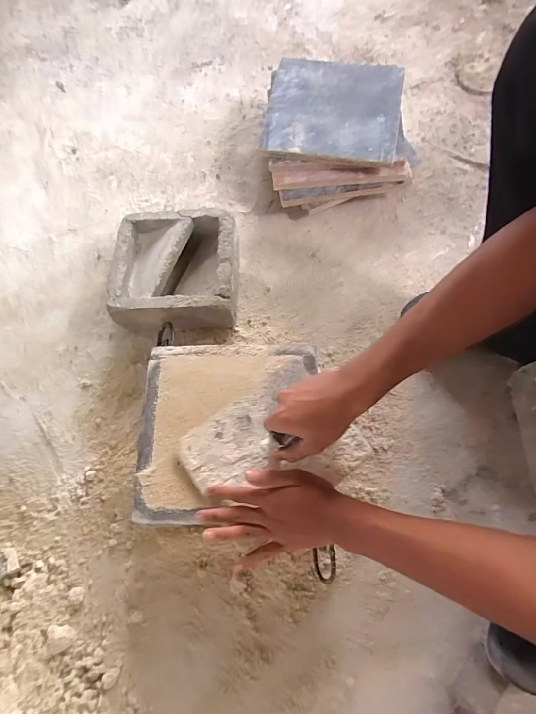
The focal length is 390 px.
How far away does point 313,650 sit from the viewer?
536 mm

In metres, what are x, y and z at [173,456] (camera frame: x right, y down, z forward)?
(-0.124, 0.130, 0.504)

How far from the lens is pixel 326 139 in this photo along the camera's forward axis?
2.304 feet

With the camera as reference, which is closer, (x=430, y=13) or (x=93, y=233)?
(x=93, y=233)

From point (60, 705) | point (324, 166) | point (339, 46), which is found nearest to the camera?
point (60, 705)

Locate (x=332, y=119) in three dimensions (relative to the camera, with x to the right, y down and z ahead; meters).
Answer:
(0.123, -0.451, 0.729)

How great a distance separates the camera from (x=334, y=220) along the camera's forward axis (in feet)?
2.523

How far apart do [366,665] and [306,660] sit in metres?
0.082

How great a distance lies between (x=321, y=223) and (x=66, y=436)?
61.0cm

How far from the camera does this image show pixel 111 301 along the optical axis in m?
0.614

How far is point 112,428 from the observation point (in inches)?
25.29

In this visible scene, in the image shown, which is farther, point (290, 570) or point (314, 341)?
point (314, 341)

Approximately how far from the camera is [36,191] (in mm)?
780

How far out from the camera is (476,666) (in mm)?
509

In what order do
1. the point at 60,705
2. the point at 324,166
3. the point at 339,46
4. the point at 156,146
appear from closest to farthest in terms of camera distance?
1. the point at 60,705
2. the point at 324,166
3. the point at 156,146
4. the point at 339,46

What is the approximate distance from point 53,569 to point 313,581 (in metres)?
0.389

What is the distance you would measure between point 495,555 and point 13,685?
23.97 inches

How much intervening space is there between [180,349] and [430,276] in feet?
1.567

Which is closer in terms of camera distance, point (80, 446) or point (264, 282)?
point (80, 446)

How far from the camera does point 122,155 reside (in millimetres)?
819

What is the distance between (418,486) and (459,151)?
684 mm

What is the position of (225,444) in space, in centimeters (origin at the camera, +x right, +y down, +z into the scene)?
(-5.6, 11.4, 50.3)

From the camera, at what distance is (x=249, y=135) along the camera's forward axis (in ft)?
2.761
